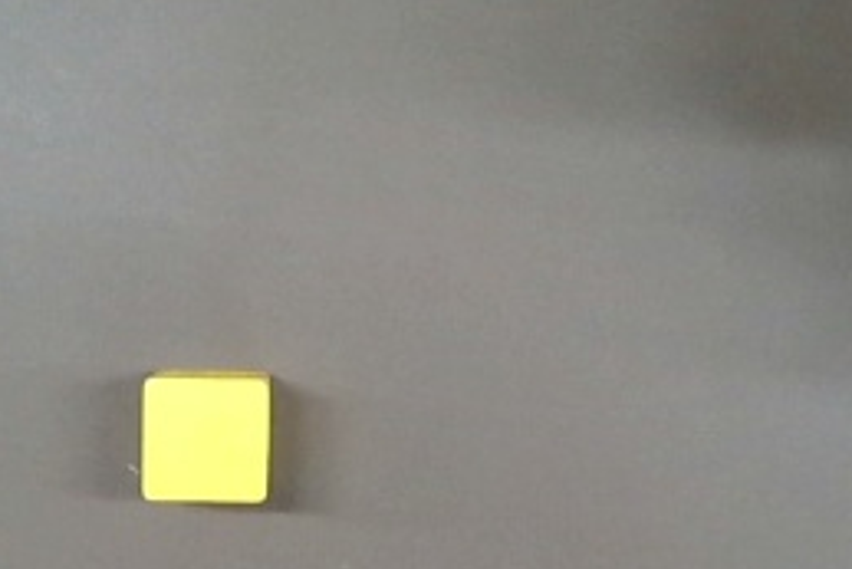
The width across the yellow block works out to five centimetres.
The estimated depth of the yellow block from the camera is fifty centimetres.
